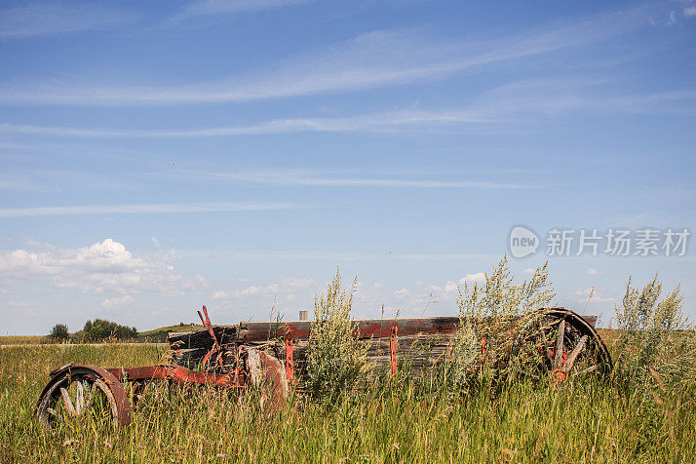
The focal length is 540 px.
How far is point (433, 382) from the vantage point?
728 cm

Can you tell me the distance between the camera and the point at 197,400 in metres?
6.33

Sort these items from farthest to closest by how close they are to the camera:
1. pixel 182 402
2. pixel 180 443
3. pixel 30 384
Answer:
1. pixel 30 384
2. pixel 182 402
3. pixel 180 443

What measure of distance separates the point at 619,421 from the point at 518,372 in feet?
5.73

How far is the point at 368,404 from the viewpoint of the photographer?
6450 millimetres

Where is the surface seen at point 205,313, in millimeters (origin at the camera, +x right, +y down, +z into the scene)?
(-1835, 1054, 6820)

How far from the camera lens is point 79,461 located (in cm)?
463

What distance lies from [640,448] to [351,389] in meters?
3.39

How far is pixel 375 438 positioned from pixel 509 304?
11.1ft

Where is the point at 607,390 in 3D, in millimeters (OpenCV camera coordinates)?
(3782, 2319, 7845)

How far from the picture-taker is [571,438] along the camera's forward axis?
209 inches

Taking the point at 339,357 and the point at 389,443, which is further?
the point at 339,357

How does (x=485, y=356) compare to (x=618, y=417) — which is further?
(x=485, y=356)

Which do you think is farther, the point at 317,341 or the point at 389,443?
the point at 317,341

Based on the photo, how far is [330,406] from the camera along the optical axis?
22.8 feet

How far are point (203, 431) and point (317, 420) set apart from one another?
1209 millimetres

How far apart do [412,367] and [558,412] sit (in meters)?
2.41

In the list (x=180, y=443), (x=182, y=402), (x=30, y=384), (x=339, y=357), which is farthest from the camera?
(x=30, y=384)

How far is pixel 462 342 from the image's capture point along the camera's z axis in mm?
7206

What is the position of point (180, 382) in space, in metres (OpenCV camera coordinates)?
(-2.05, 1.86, 6.49)

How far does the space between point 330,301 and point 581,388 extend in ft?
12.0

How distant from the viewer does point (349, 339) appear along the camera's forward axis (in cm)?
726

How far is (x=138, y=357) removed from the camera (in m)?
14.2
